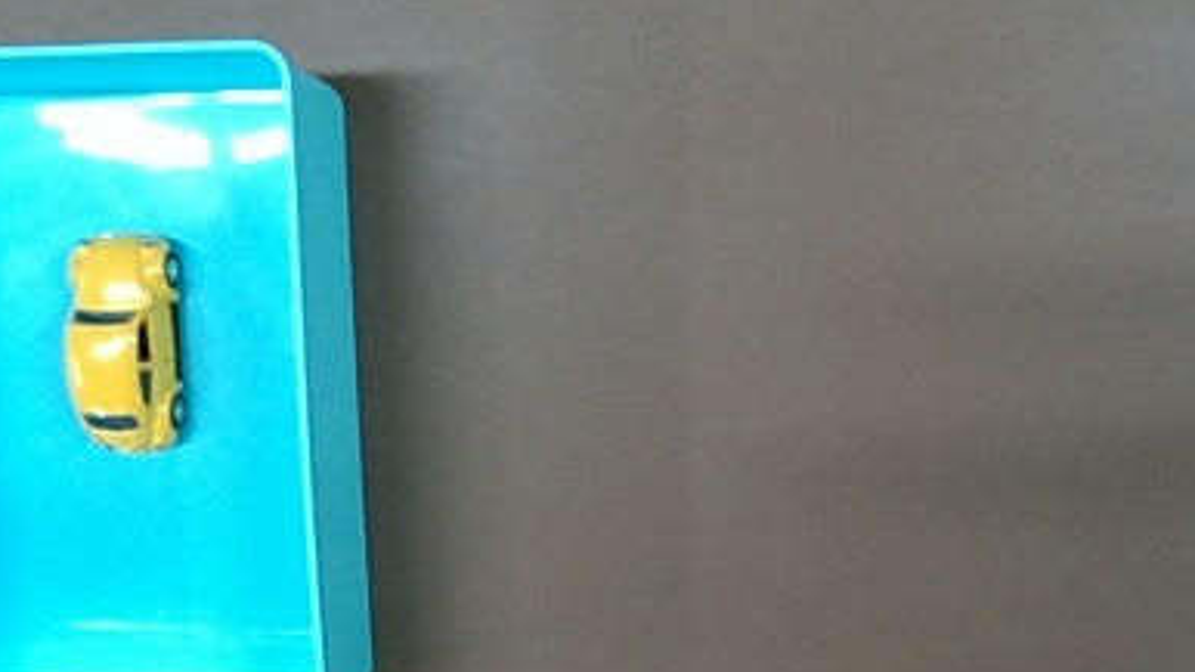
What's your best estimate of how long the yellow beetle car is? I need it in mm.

Approx. 102 millimetres.

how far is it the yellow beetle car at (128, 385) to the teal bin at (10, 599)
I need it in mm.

Approx. 153 millimetres.

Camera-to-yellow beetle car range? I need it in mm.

Approx. 561 millimetres.

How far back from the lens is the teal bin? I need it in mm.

Approx. 617 millimetres.

